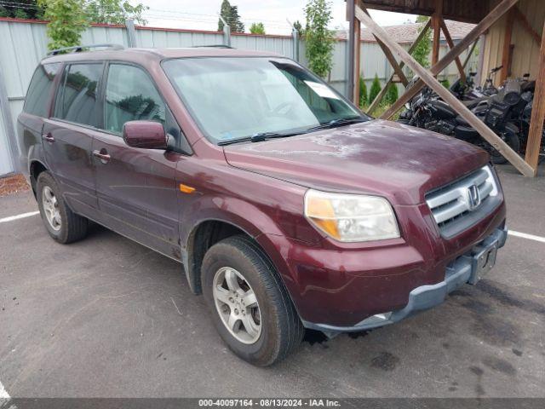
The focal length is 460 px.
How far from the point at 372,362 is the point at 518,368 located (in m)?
0.84

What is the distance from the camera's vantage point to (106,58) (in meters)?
3.75

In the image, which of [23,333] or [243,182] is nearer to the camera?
[243,182]

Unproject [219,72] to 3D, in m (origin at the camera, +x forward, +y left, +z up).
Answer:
(3.35, 0.39, 0.96)

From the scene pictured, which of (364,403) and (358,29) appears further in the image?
(358,29)

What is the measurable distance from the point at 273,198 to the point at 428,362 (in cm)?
142

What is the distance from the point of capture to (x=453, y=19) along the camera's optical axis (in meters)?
10.7

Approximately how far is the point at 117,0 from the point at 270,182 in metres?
9.08

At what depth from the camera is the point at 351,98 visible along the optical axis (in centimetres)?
860

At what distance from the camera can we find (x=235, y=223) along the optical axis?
8.48ft

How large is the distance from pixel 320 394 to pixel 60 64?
3.83 meters

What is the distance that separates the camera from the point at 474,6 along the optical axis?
10781 mm

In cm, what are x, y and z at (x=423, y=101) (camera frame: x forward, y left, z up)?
(874, -289, 196)

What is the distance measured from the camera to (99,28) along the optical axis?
28.3 feet

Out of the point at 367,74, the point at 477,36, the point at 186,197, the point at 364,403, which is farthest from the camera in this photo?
the point at 367,74

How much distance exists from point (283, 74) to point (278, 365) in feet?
7.25

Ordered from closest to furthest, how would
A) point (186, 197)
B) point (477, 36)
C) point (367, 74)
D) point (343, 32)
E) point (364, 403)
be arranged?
1. point (364, 403)
2. point (186, 197)
3. point (477, 36)
4. point (367, 74)
5. point (343, 32)

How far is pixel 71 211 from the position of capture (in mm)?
4582

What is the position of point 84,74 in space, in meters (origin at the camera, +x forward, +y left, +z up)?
(4.04, 1.65, 1.14)

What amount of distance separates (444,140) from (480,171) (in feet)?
1.04

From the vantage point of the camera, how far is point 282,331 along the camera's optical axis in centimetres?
253

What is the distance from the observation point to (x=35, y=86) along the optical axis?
16.0 ft

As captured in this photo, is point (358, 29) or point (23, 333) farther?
point (358, 29)
